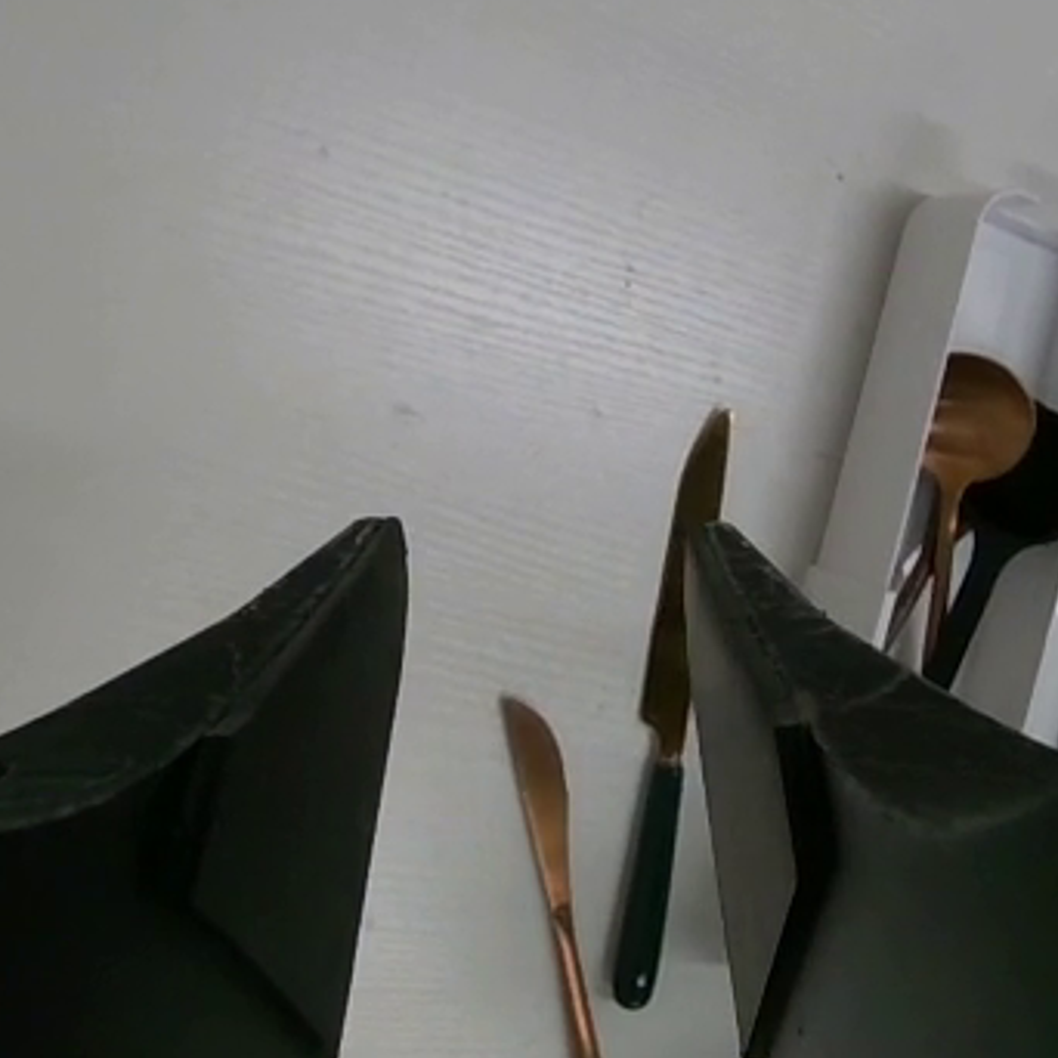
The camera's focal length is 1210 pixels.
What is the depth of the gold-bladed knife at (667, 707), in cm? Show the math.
Real span ≈ 19.4 cm
Opposite edges: (627, 1007), (706, 418)
Span in pixels = sqrt((706 - 627)^2 + (1007 - 418)^2) = 594 px
Depth = focal length * real span / span in pixels = 1210 * 19.4 / 594 = 39.5 cm
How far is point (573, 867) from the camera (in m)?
0.390
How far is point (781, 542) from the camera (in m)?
0.409
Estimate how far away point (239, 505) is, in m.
0.335
